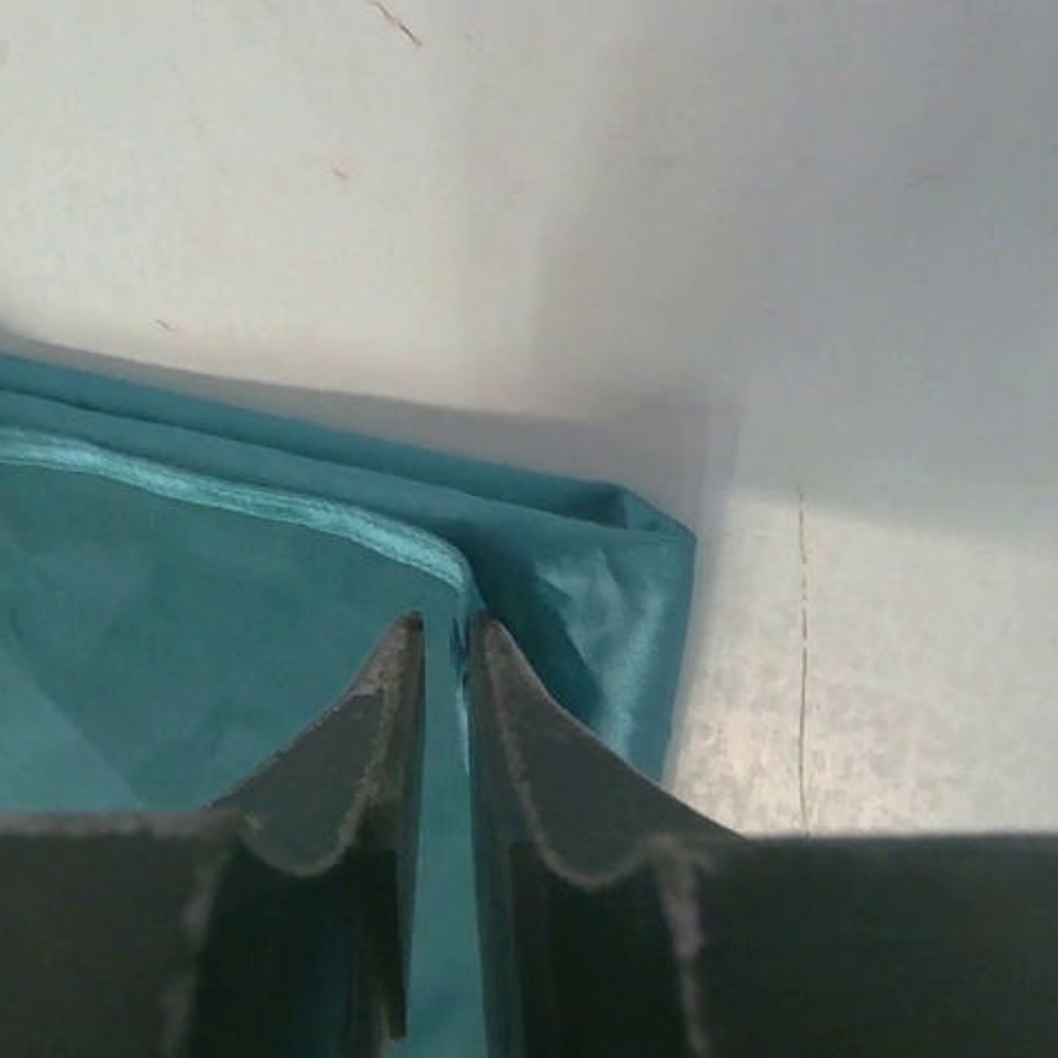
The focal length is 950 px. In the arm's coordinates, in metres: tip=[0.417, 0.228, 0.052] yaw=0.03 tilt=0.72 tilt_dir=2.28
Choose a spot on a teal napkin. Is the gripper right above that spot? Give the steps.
Teal napkin: pixel (153, 552)
Spot straight below the gripper: (517, 578)
Error right in the image ≈ -0.093 m
Error up in the image ≈ -0.014 m (as if seen from straight overhead; perspective puts the point's pixel above the landing spot)
Image right, in the arm's axes = (cos(yaw), sin(yaw)) = (cos(0.03), sin(0.03)) = (1.000, 0.030)
Image up, in the arm's axes = (-sin(yaw), cos(yaw)) = (-0.030, 1.000)
Move = error right × image right + error up × image up = -0.093 × (1.000, 0.030) + (-0.014) × (-0.030, 1.000) = (-0.093, -0.017) m
New position = tip + move = (0.417, 0.228) + (-0.093, -0.017) = (0.324, 0.211) m
Distance to move = √((-0.093)² + (-0.017)²) = 0.095 m
Lined up (within 0.02 m)? 0.095 ≥ 0.02, so no
